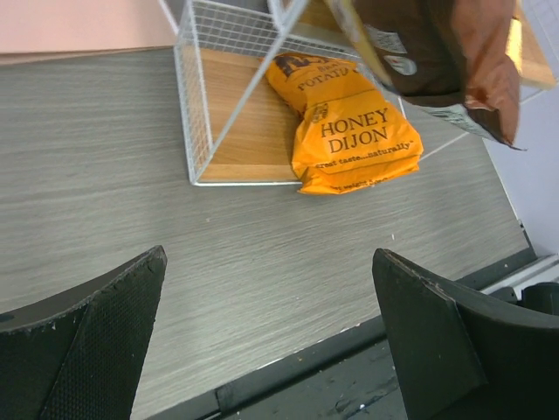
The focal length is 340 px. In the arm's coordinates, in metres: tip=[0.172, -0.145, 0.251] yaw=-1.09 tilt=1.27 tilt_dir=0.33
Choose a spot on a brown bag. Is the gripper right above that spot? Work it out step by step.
Brown bag: at (439, 50)
Where the gripper would land: (175, 304)
Offset right in the picture ≈ 0.037 m
Offset up in the picture ≈ 0.066 m
Picture right, in the arm's axes = (cos(yaw), sin(yaw)) = (cos(-1.09), sin(-1.09)) = (0.462, -0.887)
Picture up, in the arm's axes = (-sin(yaw), cos(yaw)) = (0.887, 0.462)
Move = offset right * picture right + offset up * picture up = 0.037 * (0.462, -0.887) + 0.066 * (0.887, 0.462) = (0.076, -0.002) m
Target = tip + move = (0.172, -0.145) + (0.076, -0.002) = (0.248, -0.147) m
Distance to move = sqrt(0.076^2 + (-0.002)^2) = 0.076 m
Lined up (within 0.02 m)? 0.076 >= 0.02, so no
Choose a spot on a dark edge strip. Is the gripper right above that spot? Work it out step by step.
Dark edge strip: at (253, 387)
Where the gripper would land: (175, 304)
Offset right in the picture ≈ 0.093 m
Offset up in the picture ≈ -0.083 m
Picture right, in the arm's axes = (cos(yaw), sin(yaw)) = (cos(-1.09), sin(-1.09)) = (0.462, -0.887)
Picture up, in the arm's axes = (-sin(yaw), cos(yaw)) = (0.887, 0.462)
Move = offset right * picture right + offset up * picture up = 0.093 * (0.462, -0.887) + (-0.083) * (0.887, 0.462) = (-0.031, -0.121) m
Target = tip + move = (0.172, -0.145) + (-0.031, -0.121) = (0.141, -0.266) m
Distance to move = sqrt((-0.031)^2 + (-0.121)^2) = 0.125 m
Lined up (within 0.02 m)? 0.125 >= 0.02, so no
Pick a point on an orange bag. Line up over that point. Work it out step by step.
Orange bag: at (355, 143)
Where the gripper would land: (175, 304)
Offset right in the picture ≈ 0.197 m
Offset up in the picture ≈ 0.202 m
Picture right, in the arm's axes = (cos(yaw), sin(yaw)) = (cos(-1.09), sin(-1.09)) = (0.462, -0.887)
Picture up, in the arm's axes = (-sin(yaw), cos(yaw)) = (0.887, 0.462)
Move = offset right * picture right + offset up * picture up = 0.197 * (0.462, -0.887) + 0.202 * (0.887, 0.462) = (0.270, -0.081) m
Target = tip + move = (0.172, -0.145) + (0.270, -0.081) = (0.442, -0.226) m
Distance to move = sqrt(0.270^2 + (-0.081)^2) = 0.282 m
Lined up before the move (within 0.02 m)? 0.282 >= 0.02, so no
